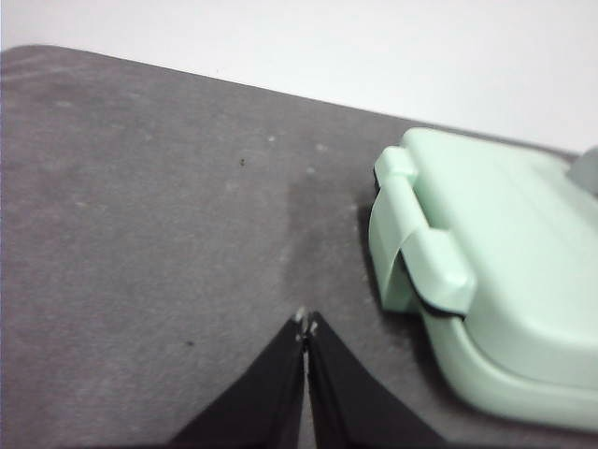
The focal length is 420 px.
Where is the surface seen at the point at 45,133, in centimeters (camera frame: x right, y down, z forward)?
(-26.6, -9.3, 43.5)

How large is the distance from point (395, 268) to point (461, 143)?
164 mm

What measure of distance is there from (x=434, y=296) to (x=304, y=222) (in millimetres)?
184

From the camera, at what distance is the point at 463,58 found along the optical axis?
68.2 centimetres

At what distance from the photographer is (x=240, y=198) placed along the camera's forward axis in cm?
40.9

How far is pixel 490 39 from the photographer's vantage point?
667 mm

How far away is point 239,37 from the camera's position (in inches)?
26.11

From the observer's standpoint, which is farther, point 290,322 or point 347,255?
point 347,255

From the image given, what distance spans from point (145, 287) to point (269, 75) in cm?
49.9

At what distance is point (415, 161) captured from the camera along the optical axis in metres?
0.35

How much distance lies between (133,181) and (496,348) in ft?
1.08

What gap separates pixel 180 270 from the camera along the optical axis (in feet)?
1.02

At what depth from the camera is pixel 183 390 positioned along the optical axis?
236 mm

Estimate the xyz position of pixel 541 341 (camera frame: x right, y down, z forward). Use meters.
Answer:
(0.113, 0.056, 0.206)

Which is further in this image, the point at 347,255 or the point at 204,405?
the point at 347,255

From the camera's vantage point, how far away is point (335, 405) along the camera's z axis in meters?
0.07

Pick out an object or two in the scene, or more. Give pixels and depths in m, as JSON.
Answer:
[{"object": "flat griddle", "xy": [505, 281], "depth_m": 0.225}]

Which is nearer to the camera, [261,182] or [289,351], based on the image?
[289,351]
